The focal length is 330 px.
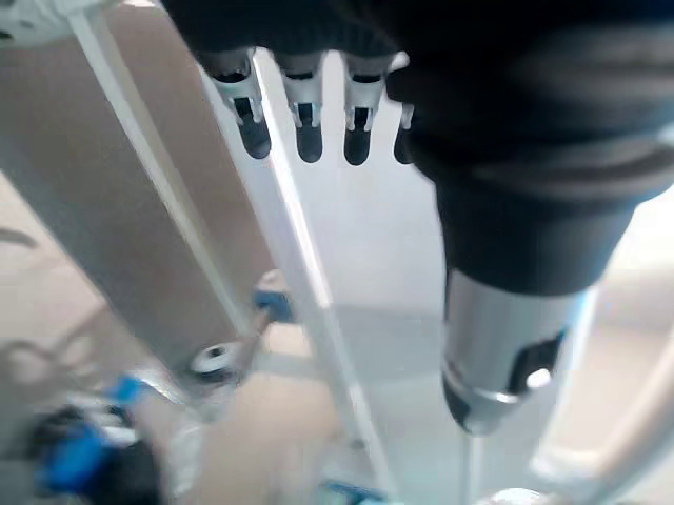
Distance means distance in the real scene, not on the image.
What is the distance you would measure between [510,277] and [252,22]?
7.4 cm

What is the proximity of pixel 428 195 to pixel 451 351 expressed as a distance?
172 millimetres

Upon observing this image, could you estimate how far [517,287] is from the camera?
0.068 metres

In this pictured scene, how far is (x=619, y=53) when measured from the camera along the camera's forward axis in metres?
0.042

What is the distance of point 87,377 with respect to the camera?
1.894 feet

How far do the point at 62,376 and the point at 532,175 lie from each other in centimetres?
72.1

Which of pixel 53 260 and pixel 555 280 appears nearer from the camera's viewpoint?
pixel 555 280

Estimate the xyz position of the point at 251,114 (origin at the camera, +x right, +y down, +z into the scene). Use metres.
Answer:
(-0.039, -0.065, 0.138)

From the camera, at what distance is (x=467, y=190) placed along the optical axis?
6.0 cm

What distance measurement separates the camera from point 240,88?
0.121m

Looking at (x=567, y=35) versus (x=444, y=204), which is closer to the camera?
(x=567, y=35)

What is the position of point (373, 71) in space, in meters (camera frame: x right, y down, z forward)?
(0.011, -0.072, 0.120)

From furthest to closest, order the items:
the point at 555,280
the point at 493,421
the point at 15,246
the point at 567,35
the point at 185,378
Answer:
the point at 185,378 > the point at 15,246 > the point at 493,421 > the point at 555,280 > the point at 567,35

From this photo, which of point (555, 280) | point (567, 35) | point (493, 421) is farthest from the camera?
point (493, 421)

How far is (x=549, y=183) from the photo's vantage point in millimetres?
53

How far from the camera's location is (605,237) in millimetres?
59

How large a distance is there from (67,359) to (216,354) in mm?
249

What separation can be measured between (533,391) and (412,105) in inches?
3.07

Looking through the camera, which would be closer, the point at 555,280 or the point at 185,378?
the point at 555,280

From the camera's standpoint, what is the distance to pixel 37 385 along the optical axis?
0.513 m

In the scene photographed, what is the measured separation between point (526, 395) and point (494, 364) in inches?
0.60

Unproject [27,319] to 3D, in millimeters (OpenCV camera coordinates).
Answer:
(-480, 74, 501)

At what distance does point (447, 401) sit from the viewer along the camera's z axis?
0.107 metres
